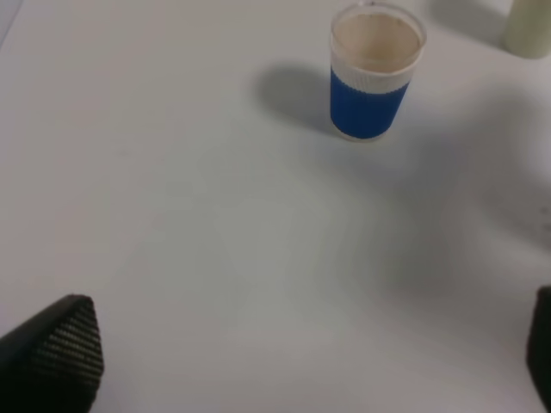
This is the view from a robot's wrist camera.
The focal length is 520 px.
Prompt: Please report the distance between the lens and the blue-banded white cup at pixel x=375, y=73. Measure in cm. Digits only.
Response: 34.8

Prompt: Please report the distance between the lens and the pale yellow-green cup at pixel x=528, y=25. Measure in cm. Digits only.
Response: 45.0

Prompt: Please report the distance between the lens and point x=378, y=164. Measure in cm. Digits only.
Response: 41.2

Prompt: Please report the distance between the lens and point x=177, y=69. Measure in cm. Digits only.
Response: 46.8

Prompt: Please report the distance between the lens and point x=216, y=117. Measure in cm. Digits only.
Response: 43.5

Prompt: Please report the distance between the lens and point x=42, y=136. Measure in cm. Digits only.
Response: 41.8

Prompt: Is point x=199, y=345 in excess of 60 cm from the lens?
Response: No.

